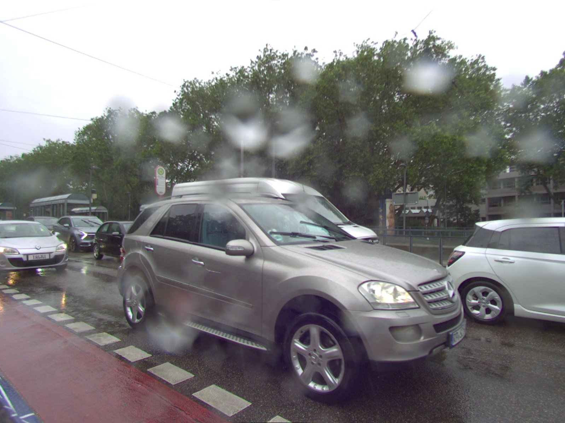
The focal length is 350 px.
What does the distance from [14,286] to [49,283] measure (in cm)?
122

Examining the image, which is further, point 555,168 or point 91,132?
point 91,132

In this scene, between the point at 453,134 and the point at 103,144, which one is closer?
the point at 453,134

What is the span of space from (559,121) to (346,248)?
52.1m

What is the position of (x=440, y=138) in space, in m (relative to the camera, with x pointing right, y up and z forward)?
(13.32, 6.06, 29.99)

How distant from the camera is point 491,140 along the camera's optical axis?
32.6m

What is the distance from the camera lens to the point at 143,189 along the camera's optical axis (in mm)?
57340

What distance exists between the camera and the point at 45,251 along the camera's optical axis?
366 inches

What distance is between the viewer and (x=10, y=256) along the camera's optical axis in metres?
8.77

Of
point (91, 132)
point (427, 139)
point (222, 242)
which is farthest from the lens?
point (91, 132)

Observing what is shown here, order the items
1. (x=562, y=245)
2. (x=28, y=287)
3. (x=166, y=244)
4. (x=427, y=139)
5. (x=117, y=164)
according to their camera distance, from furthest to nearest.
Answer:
1. (x=117, y=164)
2. (x=427, y=139)
3. (x=28, y=287)
4. (x=562, y=245)
5. (x=166, y=244)

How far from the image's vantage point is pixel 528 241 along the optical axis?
4884 mm

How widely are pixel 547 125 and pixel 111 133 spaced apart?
6817 centimetres

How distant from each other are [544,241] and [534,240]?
118 mm

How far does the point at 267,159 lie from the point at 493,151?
74.0 ft

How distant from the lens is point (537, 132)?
41034mm

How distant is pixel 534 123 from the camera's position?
1620 inches

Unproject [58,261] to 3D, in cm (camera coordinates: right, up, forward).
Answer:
(-610, -132, 949)

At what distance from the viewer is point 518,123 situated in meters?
43.1

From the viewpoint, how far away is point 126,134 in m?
60.5

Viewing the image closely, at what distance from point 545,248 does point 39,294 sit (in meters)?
10.9

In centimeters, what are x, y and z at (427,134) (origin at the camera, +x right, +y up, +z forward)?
(1221, 636, 2998)

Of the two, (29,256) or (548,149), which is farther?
(548,149)
